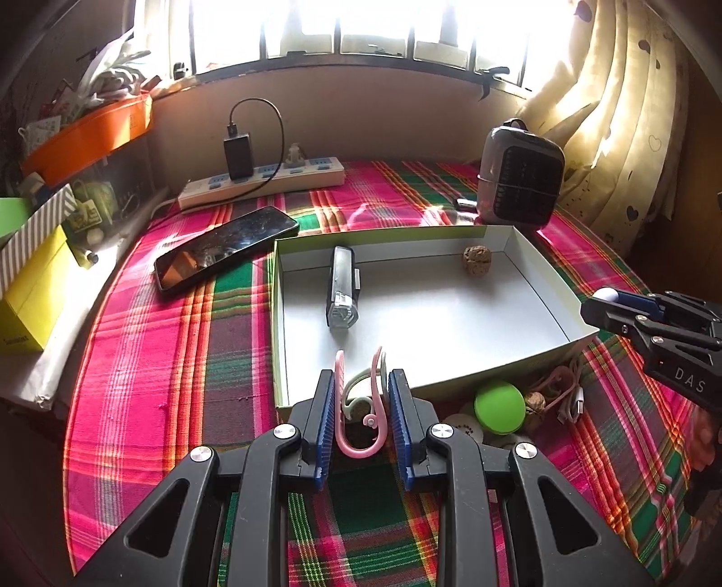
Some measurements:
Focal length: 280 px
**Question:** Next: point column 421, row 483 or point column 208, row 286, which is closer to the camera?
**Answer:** point column 421, row 483

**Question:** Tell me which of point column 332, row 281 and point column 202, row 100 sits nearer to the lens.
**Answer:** point column 332, row 281

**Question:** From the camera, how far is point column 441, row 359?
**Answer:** 18.5 cm

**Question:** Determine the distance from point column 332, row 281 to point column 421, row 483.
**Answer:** 15.1 cm

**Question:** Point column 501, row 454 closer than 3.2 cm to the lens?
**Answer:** no

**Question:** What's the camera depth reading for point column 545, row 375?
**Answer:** 16.1 cm

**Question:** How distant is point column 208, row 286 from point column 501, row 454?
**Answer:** 25.1 cm

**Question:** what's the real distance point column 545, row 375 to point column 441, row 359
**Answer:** 7.9 cm

